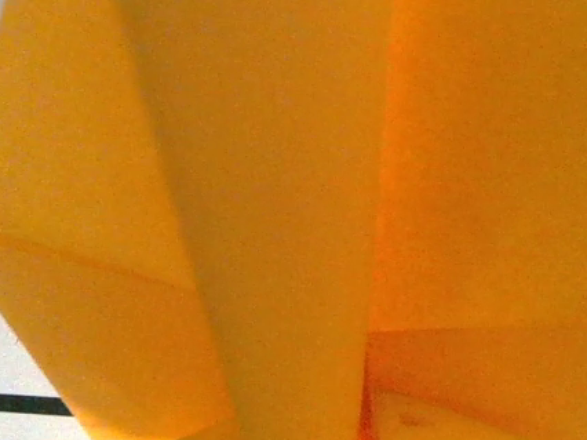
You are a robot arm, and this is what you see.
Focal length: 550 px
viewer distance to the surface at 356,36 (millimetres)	71
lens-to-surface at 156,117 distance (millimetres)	76
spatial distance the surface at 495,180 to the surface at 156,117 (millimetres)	48
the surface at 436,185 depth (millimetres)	75
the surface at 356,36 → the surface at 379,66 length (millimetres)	5
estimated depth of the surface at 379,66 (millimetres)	72
